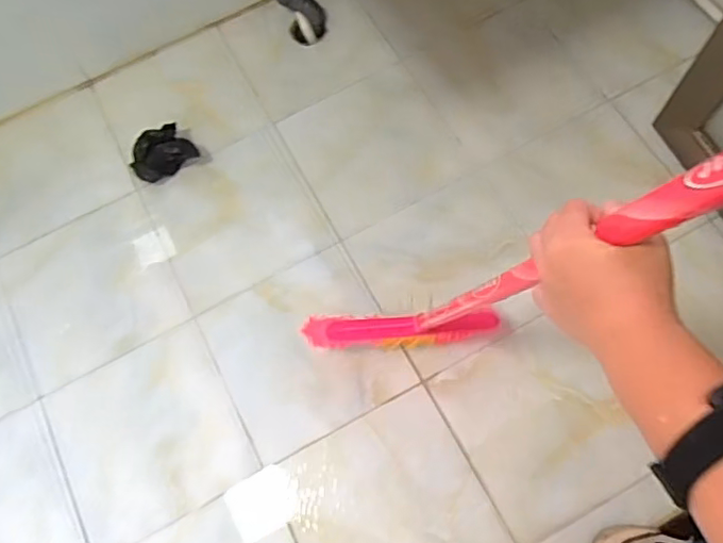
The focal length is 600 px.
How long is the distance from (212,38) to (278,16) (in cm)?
14.6

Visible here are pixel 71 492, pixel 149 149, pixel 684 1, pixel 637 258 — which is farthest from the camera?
pixel 684 1

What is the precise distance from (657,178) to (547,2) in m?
0.468

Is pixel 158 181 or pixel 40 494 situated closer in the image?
pixel 40 494

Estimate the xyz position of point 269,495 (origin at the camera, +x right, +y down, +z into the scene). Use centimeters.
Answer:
(-14.8, 36.1, 96.5)

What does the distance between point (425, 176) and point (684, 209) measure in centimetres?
86.5

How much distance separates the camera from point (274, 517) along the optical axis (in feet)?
3.123

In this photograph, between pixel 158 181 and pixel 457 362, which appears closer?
pixel 457 362

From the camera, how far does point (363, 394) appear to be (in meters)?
1.008

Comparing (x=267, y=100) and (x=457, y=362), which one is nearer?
(x=457, y=362)

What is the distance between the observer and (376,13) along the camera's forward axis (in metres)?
1.260

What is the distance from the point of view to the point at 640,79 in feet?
3.910

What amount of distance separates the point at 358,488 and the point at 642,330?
2.388 ft

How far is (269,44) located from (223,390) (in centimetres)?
71.1

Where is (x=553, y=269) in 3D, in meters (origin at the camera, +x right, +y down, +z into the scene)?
(0.120, -0.001, 0.374)

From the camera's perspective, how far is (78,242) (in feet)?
3.672

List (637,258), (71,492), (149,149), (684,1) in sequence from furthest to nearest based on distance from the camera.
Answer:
(684,1)
(149,149)
(71,492)
(637,258)

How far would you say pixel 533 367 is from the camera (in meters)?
1.003

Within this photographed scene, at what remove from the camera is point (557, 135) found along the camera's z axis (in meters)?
1.137

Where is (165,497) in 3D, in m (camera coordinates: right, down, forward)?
(-0.316, 0.364, 0.963)

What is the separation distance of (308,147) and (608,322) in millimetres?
895

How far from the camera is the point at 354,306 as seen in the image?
3.508 feet

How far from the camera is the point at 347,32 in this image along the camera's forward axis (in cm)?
124.8
